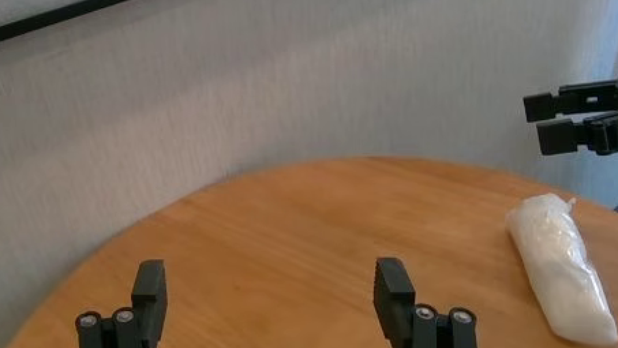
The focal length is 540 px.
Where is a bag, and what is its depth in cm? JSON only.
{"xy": [560, 265], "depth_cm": 39.2}
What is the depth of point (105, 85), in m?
0.51
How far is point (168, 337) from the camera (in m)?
0.44
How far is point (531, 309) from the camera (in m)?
0.41
